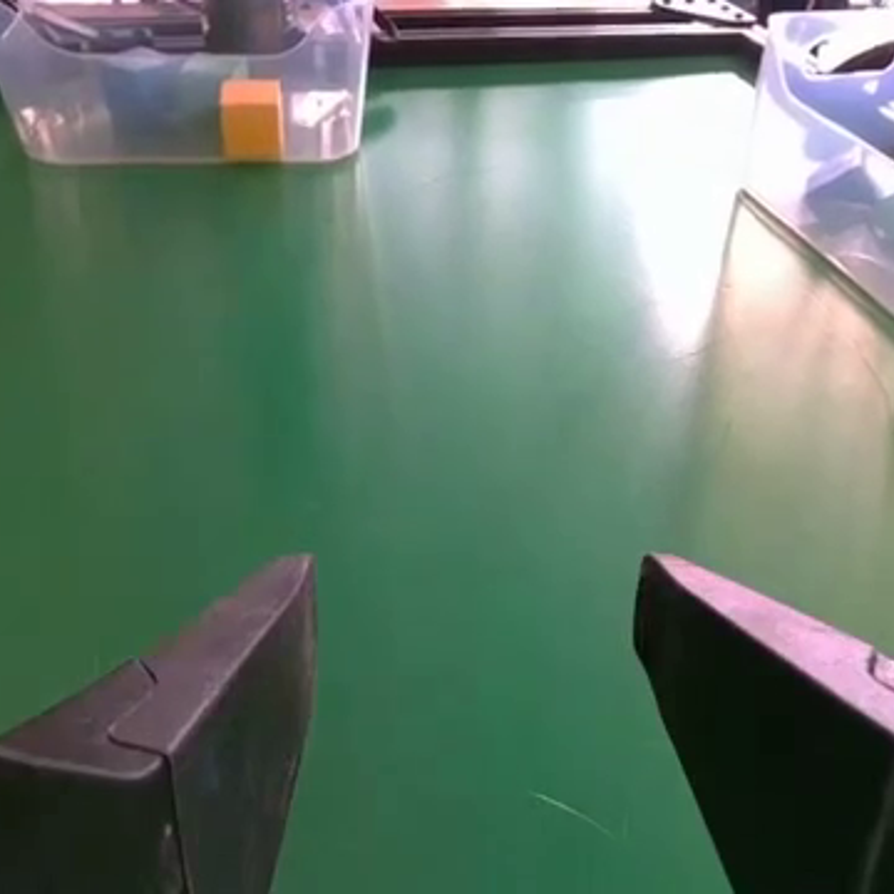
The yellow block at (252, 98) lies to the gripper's left.
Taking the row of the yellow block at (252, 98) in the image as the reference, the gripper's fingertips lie below it.
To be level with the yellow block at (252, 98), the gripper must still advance 37 cm.
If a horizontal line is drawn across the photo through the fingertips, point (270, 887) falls below it.
